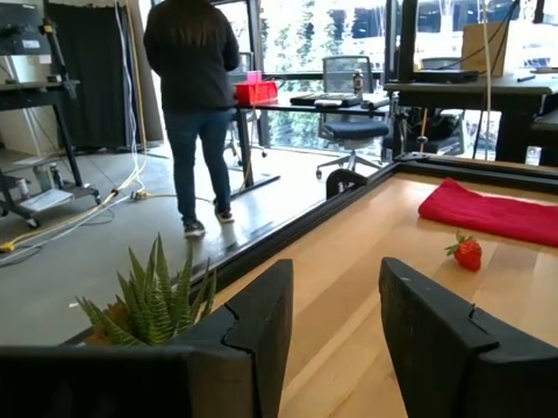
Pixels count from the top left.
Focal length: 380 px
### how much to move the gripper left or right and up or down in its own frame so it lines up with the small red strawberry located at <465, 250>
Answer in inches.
7.2 inches to the right and 5.6 inches down

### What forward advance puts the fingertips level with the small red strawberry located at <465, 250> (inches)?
12.5 inches

